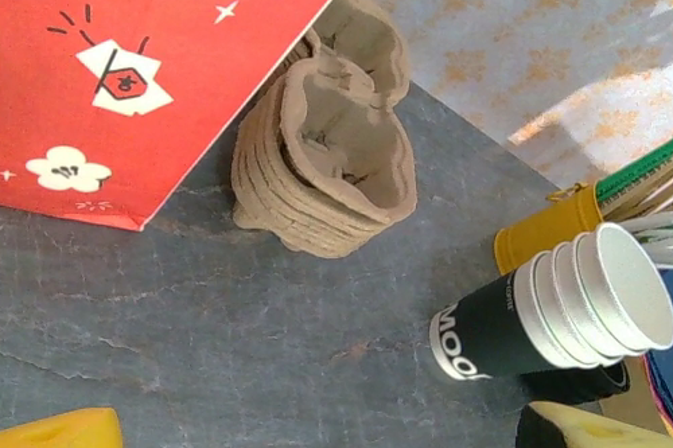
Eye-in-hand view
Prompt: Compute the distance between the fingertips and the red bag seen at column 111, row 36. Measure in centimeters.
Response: 16

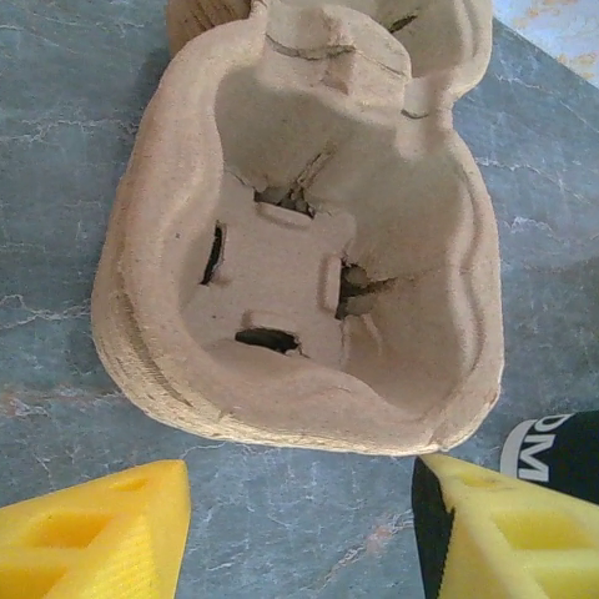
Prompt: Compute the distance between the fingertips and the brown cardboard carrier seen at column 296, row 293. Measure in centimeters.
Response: 8

